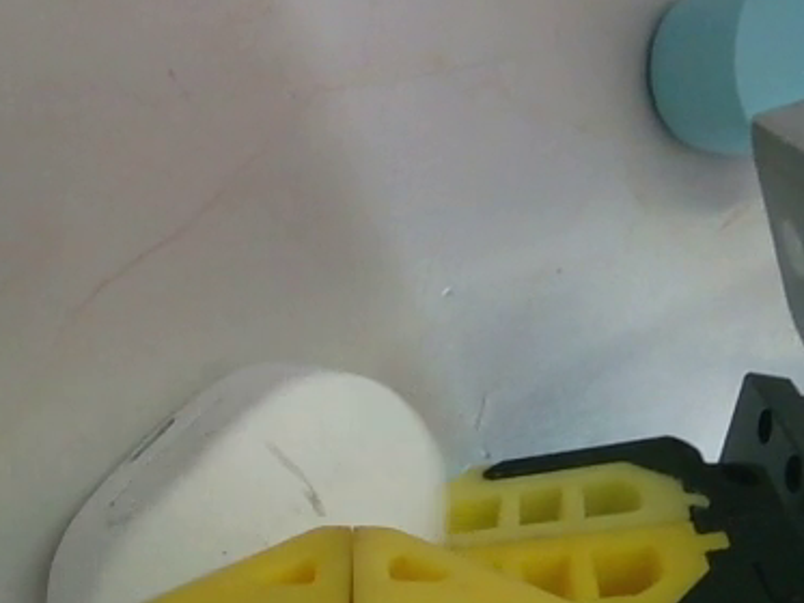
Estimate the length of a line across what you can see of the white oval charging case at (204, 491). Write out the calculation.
True size ≈ 5.4 cm
Opposite edges: (66, 530), (427, 429)
Size in the image = √((427 - 66)² + (530 - 429)²) = 375 px
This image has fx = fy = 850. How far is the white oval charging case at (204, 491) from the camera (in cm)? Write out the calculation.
Depth = focal length × true size / size in the image = 850 × 5.4 / 375 = 12.2 cm
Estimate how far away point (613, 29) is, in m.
0.191
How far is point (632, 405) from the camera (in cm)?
20.5
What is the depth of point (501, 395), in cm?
17.7
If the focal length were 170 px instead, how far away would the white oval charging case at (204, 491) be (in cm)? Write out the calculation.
Depth = focal length × true size / size in the image = 170 × 5.4 / 375 = 2.4 cm
